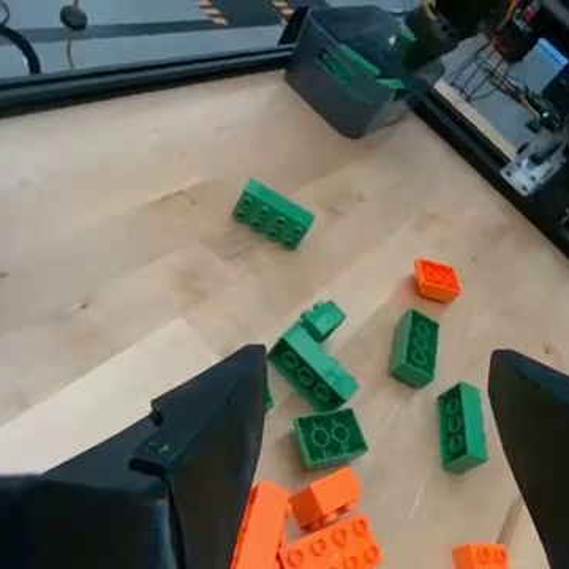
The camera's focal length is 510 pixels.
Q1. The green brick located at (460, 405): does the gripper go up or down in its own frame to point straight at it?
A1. down

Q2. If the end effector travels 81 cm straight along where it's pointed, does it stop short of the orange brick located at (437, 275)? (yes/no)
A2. no

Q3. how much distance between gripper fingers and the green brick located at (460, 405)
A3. 32.5 cm

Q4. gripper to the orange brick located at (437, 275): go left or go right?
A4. right

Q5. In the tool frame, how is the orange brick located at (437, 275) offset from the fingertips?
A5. 9.4 cm to the right, 10.5 cm down, 38.7 cm forward

